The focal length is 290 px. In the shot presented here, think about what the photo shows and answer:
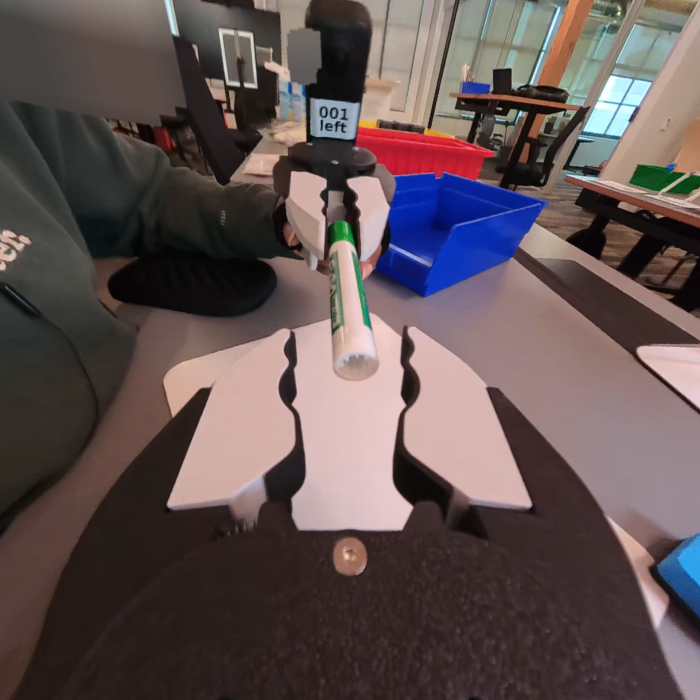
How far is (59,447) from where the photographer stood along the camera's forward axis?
18.5cm

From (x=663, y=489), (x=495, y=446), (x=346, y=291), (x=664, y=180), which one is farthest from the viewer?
(x=664, y=180)

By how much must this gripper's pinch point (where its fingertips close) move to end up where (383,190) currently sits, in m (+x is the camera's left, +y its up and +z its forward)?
(-0.026, 0.112, 0.076)

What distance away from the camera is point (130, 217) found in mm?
343

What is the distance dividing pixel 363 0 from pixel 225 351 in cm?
737.8

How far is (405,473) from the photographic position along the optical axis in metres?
0.072

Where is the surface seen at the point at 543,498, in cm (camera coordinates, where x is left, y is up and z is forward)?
(-4.1, -3.1, 6.2)

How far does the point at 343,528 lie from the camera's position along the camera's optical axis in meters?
0.180

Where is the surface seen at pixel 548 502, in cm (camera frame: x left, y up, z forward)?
(-4.1, -3.2, 6.1)

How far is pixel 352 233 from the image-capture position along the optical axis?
0.612 feet

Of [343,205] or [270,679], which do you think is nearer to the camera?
[270,679]

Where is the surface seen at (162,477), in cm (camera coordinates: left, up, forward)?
(4.2, -2.9, 6.6)

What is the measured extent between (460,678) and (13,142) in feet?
1.167

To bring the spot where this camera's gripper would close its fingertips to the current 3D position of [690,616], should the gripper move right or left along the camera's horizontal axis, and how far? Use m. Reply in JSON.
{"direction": "right", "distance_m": 0.191}

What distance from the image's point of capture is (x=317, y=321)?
0.339m

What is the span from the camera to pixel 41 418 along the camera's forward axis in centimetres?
17.8

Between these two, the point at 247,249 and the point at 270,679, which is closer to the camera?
the point at 270,679

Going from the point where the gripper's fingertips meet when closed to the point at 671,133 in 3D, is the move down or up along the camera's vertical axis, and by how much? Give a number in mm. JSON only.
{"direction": "up", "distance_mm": 2695}

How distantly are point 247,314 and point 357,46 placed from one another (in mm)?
247

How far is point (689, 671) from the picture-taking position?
0.148m

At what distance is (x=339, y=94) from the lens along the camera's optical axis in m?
0.227

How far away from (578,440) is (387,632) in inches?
11.17

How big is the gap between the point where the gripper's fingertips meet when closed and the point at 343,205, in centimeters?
13.4

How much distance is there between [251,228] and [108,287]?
17.7 cm

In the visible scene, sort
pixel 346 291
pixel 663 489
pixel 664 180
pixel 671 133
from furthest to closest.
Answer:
pixel 671 133
pixel 664 180
pixel 663 489
pixel 346 291

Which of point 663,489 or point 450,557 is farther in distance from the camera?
point 663,489

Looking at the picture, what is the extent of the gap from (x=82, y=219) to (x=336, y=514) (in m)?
0.390
